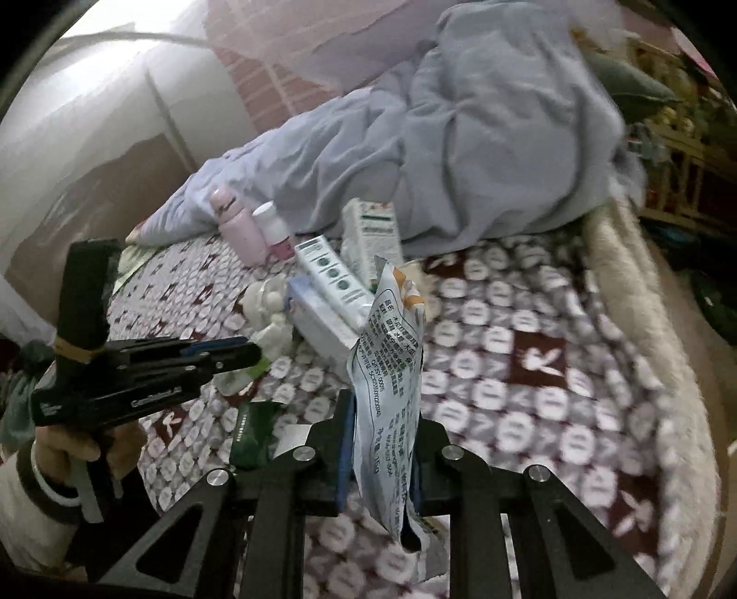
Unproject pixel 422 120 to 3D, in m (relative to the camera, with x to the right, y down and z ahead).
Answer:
(0.058, -0.233, 0.256)

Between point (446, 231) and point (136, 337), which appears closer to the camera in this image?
point (446, 231)

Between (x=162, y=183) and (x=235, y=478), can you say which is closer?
(x=235, y=478)

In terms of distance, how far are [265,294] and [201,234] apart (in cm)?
77.1

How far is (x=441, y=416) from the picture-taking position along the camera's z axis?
19.6 centimetres

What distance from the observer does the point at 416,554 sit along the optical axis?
0.13m

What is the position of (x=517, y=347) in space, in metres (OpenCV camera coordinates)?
(0.124, 0.017, 0.217)

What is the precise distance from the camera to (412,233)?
1.045 ft

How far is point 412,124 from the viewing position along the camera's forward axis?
0.862ft

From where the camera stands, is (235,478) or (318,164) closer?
(235,478)

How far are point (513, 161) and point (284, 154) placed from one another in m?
0.39

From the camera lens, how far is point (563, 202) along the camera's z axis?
213 millimetres

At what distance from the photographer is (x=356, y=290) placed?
0.26m

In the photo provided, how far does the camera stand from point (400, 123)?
0.28 metres

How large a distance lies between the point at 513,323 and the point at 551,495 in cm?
20.1

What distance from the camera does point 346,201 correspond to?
342 mm

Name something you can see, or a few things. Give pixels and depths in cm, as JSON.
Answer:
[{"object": "printed snack bag", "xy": [392, 369], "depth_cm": 10.0}]

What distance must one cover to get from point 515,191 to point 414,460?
0.25 meters
